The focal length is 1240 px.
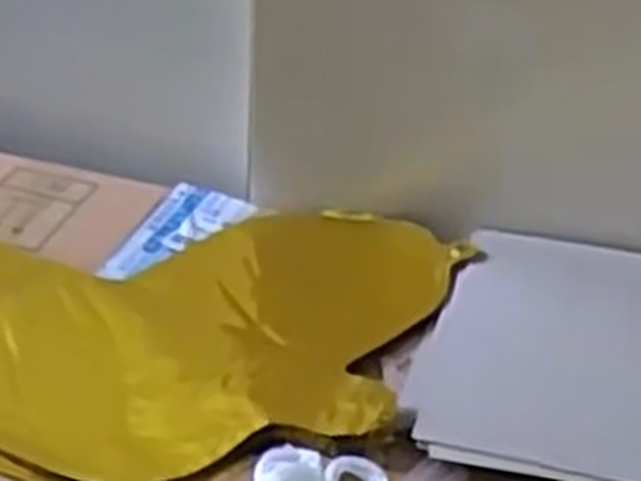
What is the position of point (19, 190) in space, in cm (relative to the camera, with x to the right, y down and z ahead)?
(-18.0, -3.1, 72.9)

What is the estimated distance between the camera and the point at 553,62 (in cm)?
81.0

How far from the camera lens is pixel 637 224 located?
2.671 ft

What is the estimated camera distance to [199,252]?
0.680 m

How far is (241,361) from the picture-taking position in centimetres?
58.1

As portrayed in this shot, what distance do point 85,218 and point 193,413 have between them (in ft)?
0.631

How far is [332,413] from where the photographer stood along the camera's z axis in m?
0.550

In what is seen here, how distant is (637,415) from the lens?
1.872ft

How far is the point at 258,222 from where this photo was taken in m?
0.709

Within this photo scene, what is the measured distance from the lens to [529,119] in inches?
32.02

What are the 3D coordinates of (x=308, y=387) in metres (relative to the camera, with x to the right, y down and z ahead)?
(-0.006, 0.067, 0.565)

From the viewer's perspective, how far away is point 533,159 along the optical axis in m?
0.816

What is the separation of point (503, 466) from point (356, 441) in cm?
6.1

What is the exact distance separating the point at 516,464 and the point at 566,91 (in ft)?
1.094

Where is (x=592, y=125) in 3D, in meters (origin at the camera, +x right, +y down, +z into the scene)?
(0.162, -0.069, 0.814)
